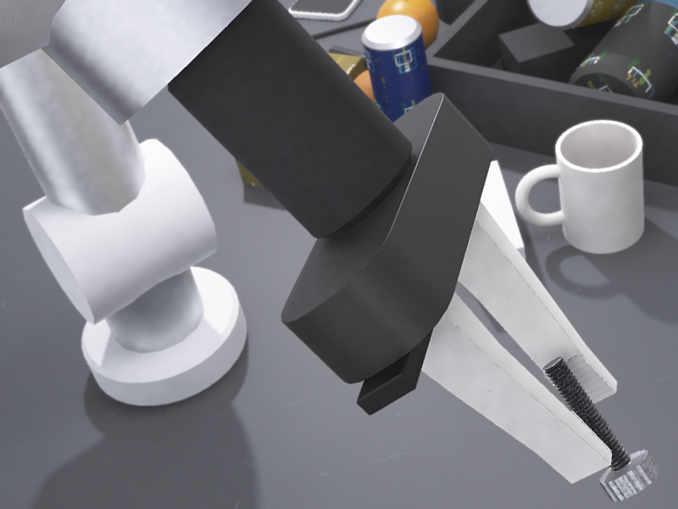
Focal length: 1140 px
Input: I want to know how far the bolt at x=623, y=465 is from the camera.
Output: 37.4 cm
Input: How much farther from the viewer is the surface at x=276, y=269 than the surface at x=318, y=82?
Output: 67.0 cm
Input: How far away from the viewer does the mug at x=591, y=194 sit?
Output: 88.8 cm
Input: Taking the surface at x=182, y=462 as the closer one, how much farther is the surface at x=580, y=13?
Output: 14.6 cm
